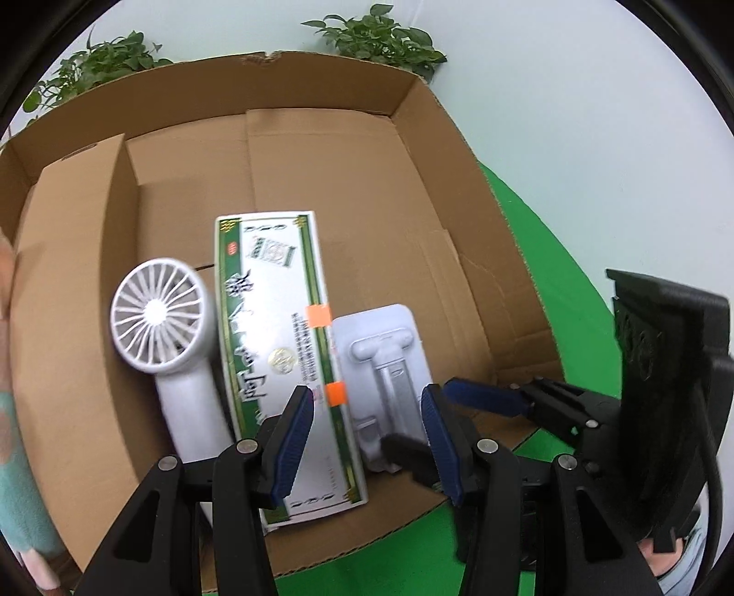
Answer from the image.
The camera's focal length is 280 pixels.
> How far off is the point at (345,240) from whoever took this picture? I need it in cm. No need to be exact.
About 20 cm from the camera.
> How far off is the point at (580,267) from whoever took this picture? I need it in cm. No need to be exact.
About 46 cm from the camera.
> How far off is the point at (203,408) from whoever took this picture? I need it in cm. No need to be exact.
About 12 cm from the camera.
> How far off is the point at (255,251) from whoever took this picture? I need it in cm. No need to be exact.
About 15 cm from the camera.
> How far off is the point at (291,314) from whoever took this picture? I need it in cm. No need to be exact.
About 15 cm from the camera.
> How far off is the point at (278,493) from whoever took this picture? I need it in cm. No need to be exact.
About 6 cm from the camera.
